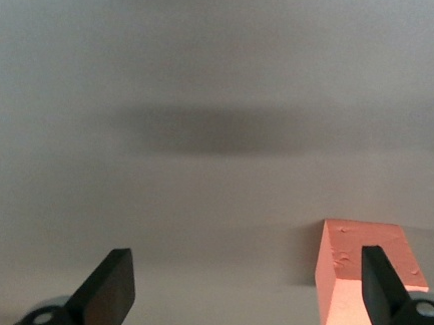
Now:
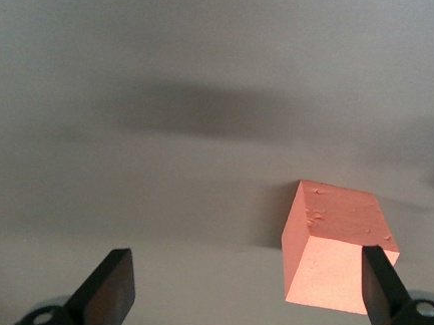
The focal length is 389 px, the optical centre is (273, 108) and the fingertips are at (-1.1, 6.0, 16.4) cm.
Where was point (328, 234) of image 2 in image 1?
[354, 274]
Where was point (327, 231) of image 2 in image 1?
[353, 271]
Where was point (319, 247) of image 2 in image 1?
[347, 288]
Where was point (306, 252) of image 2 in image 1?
[335, 294]
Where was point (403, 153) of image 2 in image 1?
[423, 183]
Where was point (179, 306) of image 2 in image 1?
out of view
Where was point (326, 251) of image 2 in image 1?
[354, 291]
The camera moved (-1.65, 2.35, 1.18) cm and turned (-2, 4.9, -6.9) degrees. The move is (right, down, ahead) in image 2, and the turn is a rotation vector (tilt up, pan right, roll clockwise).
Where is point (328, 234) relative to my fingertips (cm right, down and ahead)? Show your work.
In image 1: (354, 274)
Lens distortion: small
Corrected for the turn = (354, 274) rotated by (2, -4.9, 6.9) degrees = (300, 263)
Shift in y = 263 - 234 = 29 px
Pixels from centre = 263 - 108 = 155 px
Depth = (focal length * move down - pixels from centre * move ahead) / shift = (389 * 2.35 - 155 * 1.18) / 29 = (914.15 - 182.9) / 29 = 731.25 / 29 = 25.2 cm
Right of the camera = (x - centre x) * depth / focal length = (328 - 273) * 25.2 / 389 = 3.6 cm
Down from the camera = (y - centre y) * depth / focal length = (234 - 108) * 25.2 / 389 = 8.2 cm
Offset = (right, down, depth) - fingertips = (3.6, 8.2, 25.2) - (-1.1, 6.0, 16.4) = (4.7, 2.2, 8.8) cm
Would the fingertips close on that exact spot? no
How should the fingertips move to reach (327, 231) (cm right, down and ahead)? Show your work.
In image 1: (353, 271)
Lens distortion: small
Corrected for the turn = (353, 271) rotated by (2, -4.9, 6.9) degrees = (299, 260)
Shift in y = 260 - 231 = 29 px
Pixels from centre = 260 - 108 = 152 px
Depth = (focal length * move down - pixels from centre * move ahead) / shift = (389 * 2.35 - 152 * 1.18) / 29 = (914.15 - 179.36) / 29 = 734.79 / 29 = 25.3 cm
Right of the camera = (x - centre x) * depth / focal length = (327 - 273) * 25.3 / 389 = 3.5 cm
Down from the camera = (y - centre y) * depth / focal length = (231 - 108) * 25.3 / 389 = 8.0 cm
Offset = (right, down, depth) - fingertips = (3.5, 8.0, 25.3) - (-1.1, 6.0, 16.4) = (4.6, 2.0, 8.9) cm
Would the fingertips close on that exact spot? no
